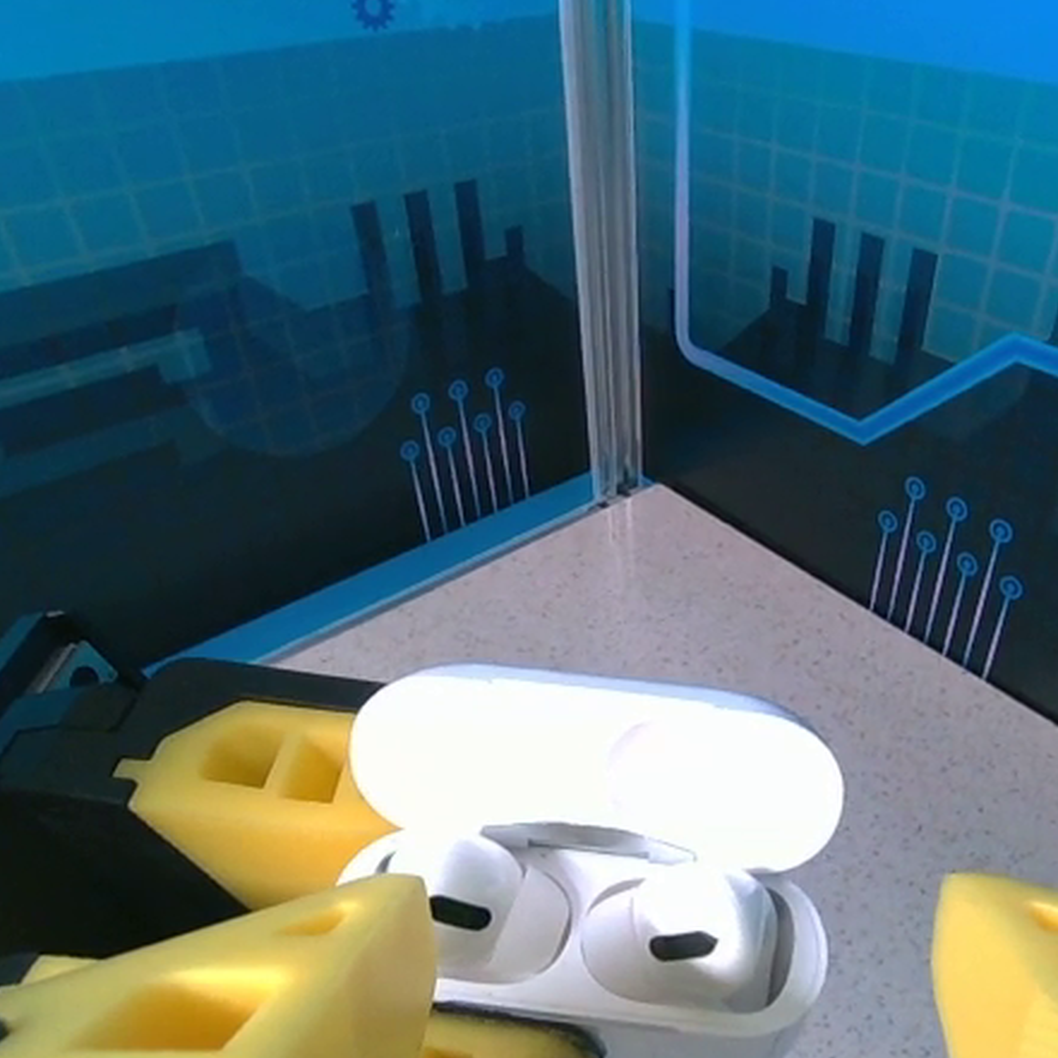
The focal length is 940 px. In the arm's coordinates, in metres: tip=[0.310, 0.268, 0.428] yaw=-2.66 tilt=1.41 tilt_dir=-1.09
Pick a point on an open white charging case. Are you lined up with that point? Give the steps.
Open white charging case: at (593, 759)
Where the gripper would land, going straight down: (680, 1032)
Error right in the image: about -0.011 m
Error up in the image: about 0.023 m
Image right, in the arm's axes = (cos(yaw), sin(yaw)) = (cos(-2.66), sin(-2.66)) = (-0.886, -0.463)
Image up, in the arm's axes = (-sin(yaw), cos(yaw)) = (0.463, -0.886)
Move = error right * image right + error up * image up = -0.011 * (-0.886, -0.463) + 0.023 * (0.463, -0.886) = (0.020, -0.015) m
Target = tip + move = (0.310, 0.268) + (0.020, -0.015) = (0.330, 0.253) m
Length of the move = sqrt(0.020^2 + (-0.015)^2) = 0.025 m
Lined up (within 0.02 m)? 0.025 >= 0.02, so no
